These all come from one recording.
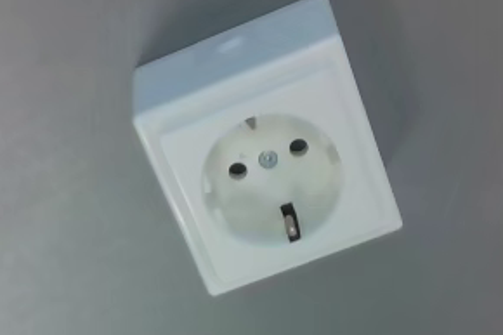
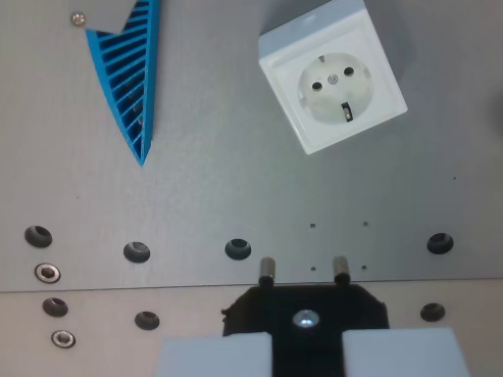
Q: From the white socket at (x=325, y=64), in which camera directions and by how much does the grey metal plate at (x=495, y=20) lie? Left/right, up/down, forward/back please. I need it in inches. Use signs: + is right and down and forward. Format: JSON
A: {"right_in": 3.9, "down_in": -1.2, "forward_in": 1.1}
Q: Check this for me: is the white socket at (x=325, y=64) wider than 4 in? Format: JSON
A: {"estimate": false}
